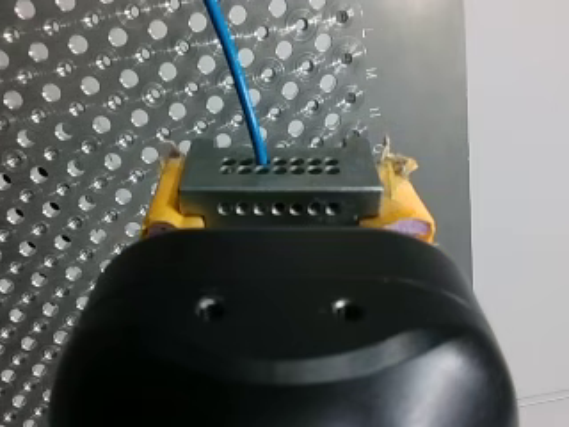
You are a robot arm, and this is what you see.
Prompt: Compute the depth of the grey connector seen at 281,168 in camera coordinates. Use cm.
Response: 13.4cm.

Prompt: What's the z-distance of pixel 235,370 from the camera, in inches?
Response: 2.5in.

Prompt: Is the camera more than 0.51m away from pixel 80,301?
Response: No.

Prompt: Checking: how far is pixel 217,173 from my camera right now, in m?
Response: 0.132m.

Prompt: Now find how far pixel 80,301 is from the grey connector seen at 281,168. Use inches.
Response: 8.9in.

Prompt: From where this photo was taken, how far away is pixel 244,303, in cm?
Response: 7.2cm.

